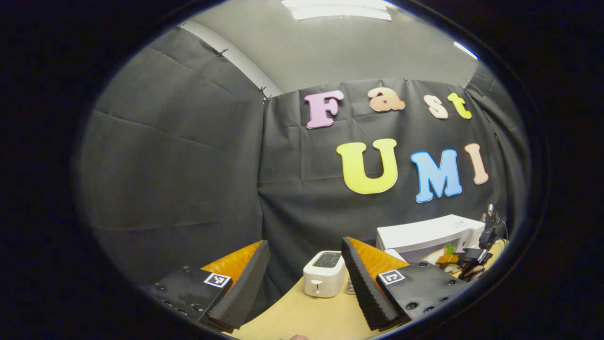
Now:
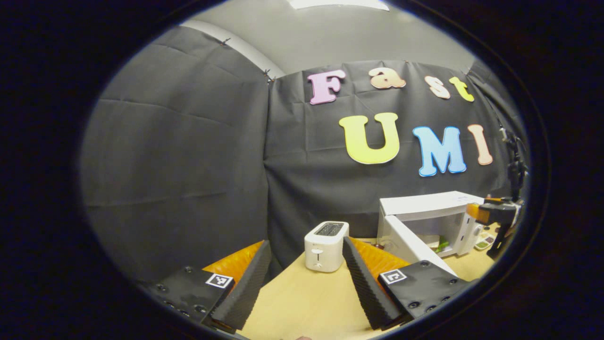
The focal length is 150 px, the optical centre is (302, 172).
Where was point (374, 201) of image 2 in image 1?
[371, 229]
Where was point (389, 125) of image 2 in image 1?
[387, 152]
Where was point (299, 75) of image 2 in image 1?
[296, 95]
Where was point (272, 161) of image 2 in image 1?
[267, 189]
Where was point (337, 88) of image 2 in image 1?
[335, 110]
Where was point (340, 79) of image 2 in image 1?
[338, 101]
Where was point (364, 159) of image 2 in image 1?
[362, 189]
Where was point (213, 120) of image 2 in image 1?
[205, 144]
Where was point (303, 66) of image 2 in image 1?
[299, 84]
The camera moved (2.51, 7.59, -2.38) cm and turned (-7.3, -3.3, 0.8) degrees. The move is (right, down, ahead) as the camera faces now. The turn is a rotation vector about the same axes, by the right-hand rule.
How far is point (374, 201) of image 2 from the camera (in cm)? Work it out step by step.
Same point in image 1: (371, 229)
Lens distortion: too large to triangulate
Estimated depth ≈ 73.3 cm
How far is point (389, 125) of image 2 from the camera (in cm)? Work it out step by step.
Same point in image 1: (387, 152)
Lens distortion: too large to triangulate
Estimated depth ≈ 73.3 cm
